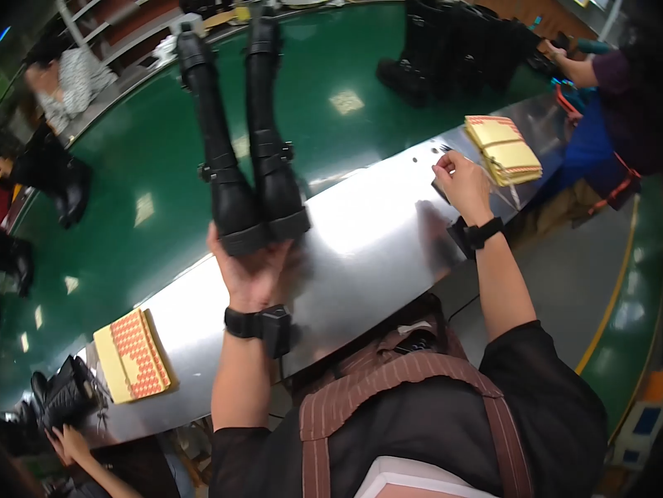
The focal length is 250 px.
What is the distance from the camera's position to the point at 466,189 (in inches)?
12.71

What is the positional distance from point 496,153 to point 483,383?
0.48m

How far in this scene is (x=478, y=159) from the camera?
1.589ft

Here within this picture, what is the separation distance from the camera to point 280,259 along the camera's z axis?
1.151ft

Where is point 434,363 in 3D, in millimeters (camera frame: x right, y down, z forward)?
(106, 119, 228)

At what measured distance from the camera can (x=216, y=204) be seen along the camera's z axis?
0.901ft

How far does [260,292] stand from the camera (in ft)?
1.04

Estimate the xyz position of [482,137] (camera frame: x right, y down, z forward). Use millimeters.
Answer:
(356, -261, 478)

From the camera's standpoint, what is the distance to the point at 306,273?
0.47m

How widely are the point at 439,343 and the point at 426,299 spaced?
0.539 ft

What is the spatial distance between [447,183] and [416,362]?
26.0 cm

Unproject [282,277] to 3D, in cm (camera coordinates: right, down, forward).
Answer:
(-8.5, 5.0, 43.7)

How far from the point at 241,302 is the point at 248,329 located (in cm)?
3.5

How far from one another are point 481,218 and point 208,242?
375 mm

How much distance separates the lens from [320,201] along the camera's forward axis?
1.03 metres

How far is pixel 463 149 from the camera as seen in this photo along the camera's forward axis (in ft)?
1.59

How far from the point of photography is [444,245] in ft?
1.49
